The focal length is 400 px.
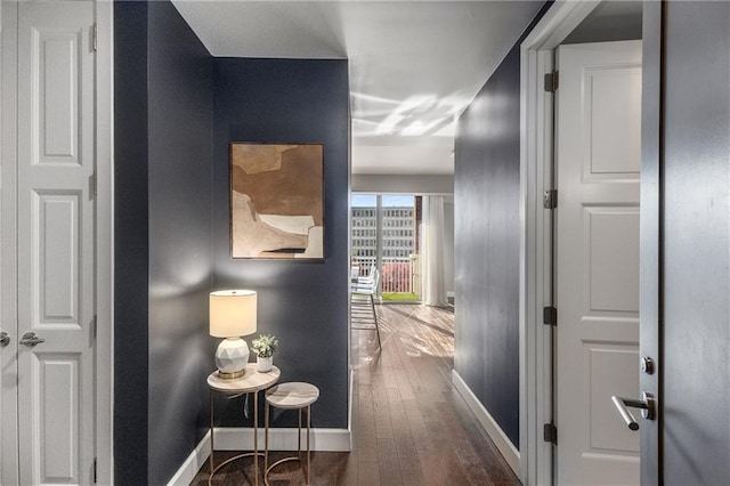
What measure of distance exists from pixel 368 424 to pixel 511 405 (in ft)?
3.49

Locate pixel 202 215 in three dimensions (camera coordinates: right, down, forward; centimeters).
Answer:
(-100, -17, 247)

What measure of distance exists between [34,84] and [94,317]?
1.08 meters

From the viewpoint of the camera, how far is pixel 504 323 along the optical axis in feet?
8.48

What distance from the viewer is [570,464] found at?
6.75ft

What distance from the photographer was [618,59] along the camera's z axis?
6.59 feet

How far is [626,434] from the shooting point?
2.00 m

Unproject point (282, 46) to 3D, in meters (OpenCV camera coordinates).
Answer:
(-0.51, -1.22, 2.50)

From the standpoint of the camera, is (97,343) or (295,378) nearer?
(97,343)

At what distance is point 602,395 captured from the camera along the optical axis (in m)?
2.03

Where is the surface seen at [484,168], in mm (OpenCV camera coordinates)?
(901, -565, 3045)

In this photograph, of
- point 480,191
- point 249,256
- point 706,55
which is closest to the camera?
point 706,55

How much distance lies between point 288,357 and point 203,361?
52 centimetres

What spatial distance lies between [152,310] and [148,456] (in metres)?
0.65

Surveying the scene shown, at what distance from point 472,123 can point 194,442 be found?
10.1 ft

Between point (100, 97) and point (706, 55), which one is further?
point (100, 97)

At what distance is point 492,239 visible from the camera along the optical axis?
9.36 ft

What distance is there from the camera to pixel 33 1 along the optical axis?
181 cm

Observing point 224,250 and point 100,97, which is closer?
point 100,97

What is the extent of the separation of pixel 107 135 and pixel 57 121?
237 mm

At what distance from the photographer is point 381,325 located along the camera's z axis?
6.55 m

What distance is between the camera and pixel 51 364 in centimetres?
180

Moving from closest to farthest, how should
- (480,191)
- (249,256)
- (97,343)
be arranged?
(97,343), (249,256), (480,191)
